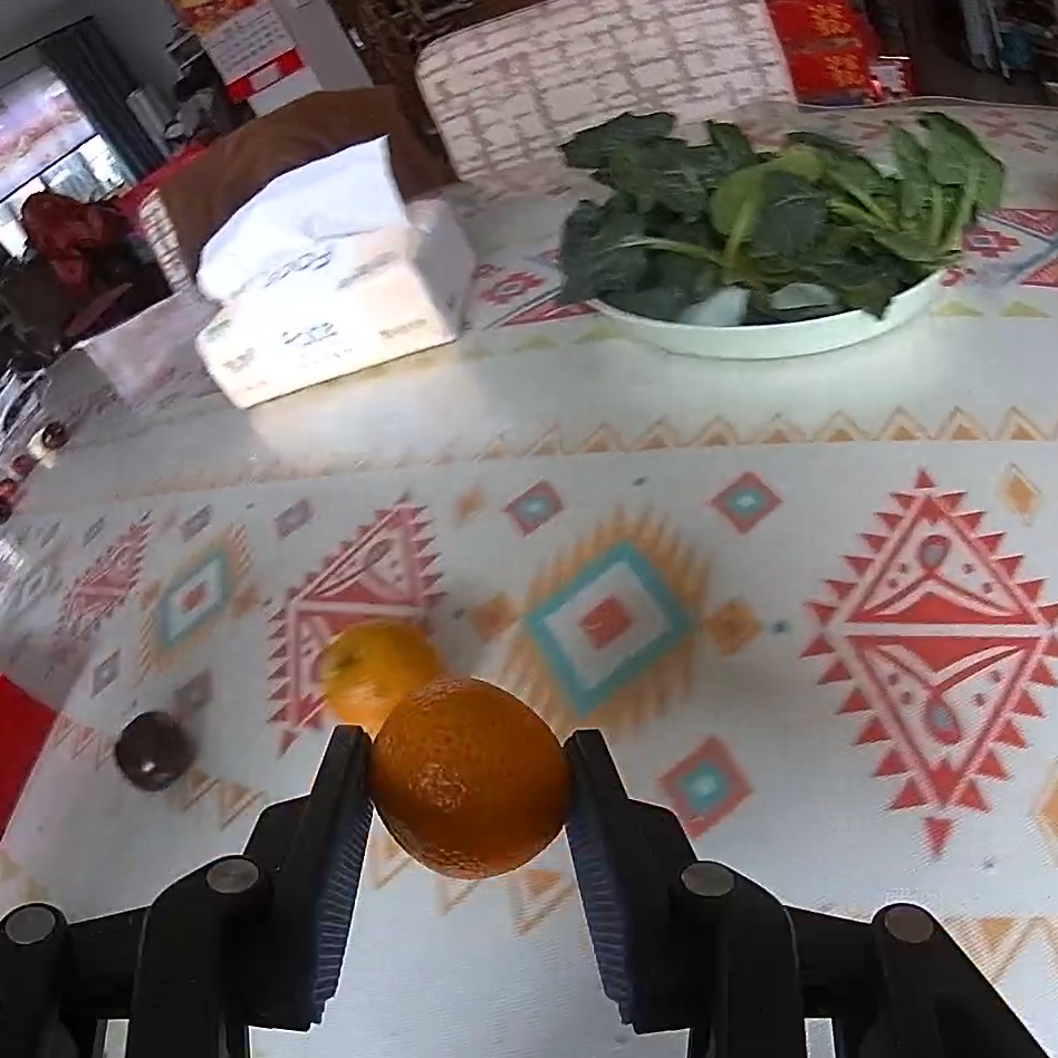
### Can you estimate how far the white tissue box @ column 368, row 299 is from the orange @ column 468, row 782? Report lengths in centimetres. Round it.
About 27 cm apart.

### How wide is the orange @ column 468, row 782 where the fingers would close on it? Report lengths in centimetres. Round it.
3 cm wide.

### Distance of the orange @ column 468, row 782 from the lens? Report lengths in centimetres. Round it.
The camera is 10 cm from the orange @ column 468, row 782.

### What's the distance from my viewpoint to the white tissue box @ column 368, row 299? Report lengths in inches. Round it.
12 in or so.

